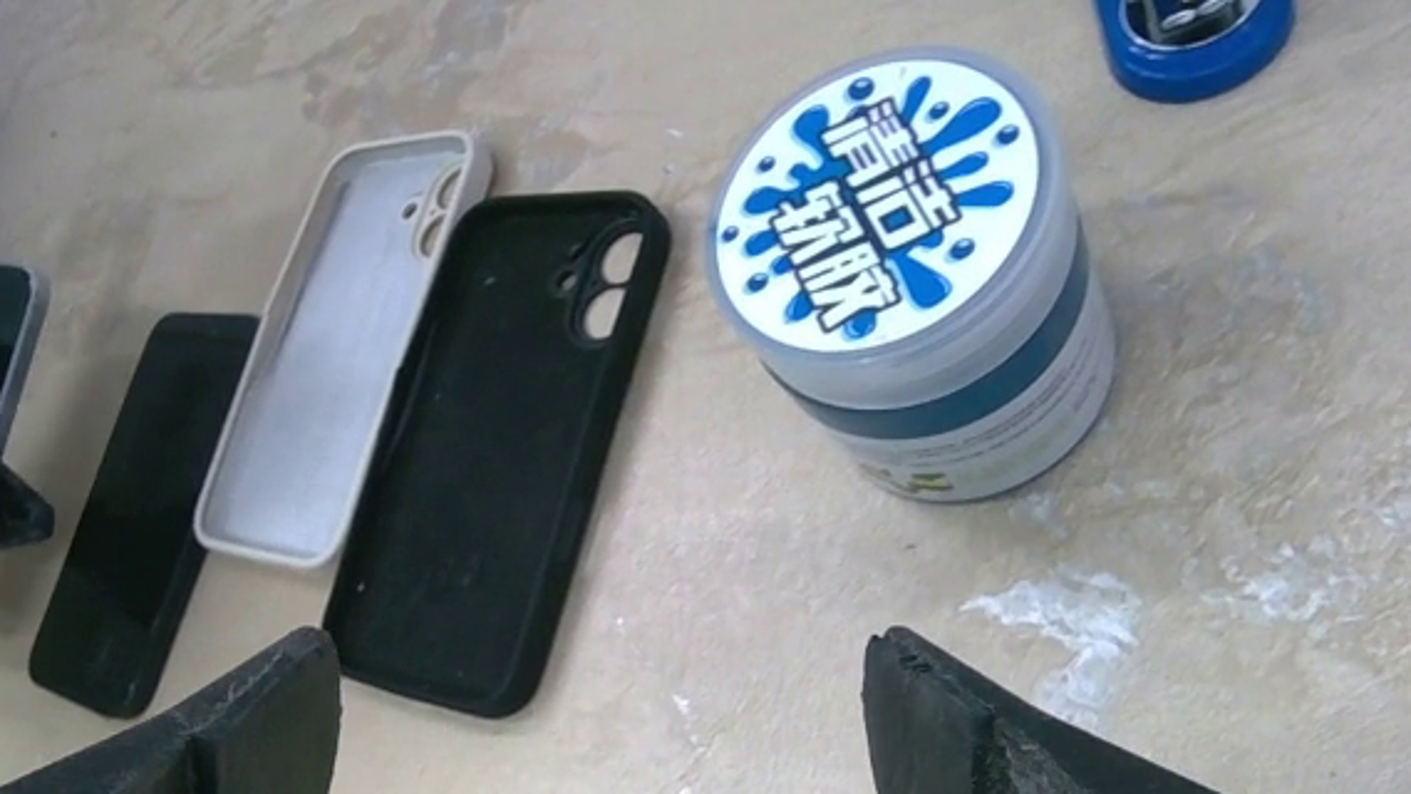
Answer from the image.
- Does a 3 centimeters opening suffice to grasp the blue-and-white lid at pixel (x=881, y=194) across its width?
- No
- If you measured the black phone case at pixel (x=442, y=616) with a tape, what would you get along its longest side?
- Approximately 15.2 centimeters
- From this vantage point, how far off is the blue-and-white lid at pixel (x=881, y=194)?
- Approximately 18.7 centimeters
